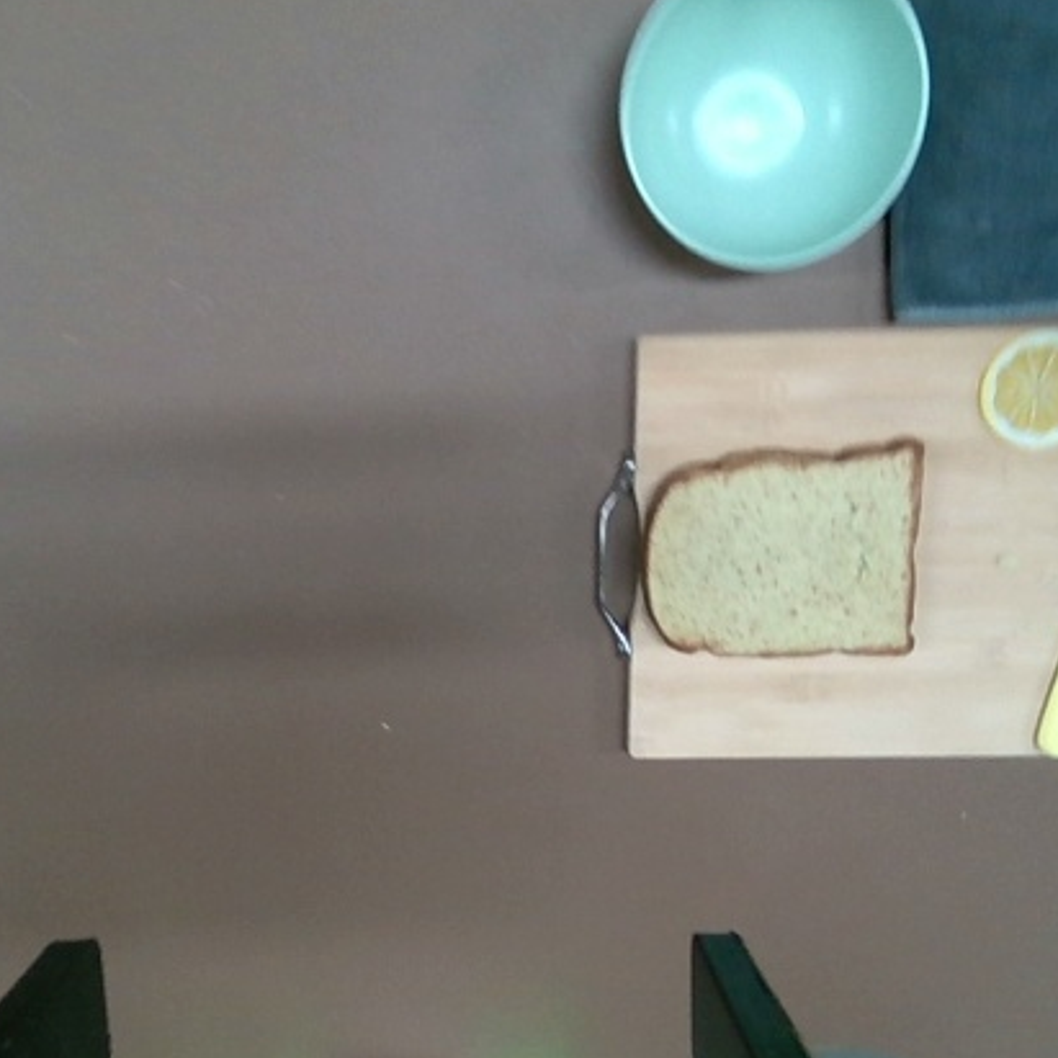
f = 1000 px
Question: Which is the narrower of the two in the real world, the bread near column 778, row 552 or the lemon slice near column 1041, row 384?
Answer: lemon slice

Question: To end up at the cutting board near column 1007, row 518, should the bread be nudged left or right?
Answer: right

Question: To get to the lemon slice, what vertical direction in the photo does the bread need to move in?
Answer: up

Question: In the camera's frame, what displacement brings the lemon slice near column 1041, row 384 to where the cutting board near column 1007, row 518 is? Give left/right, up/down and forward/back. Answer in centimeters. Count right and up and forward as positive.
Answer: (-0.4, -6.6, 2.4)

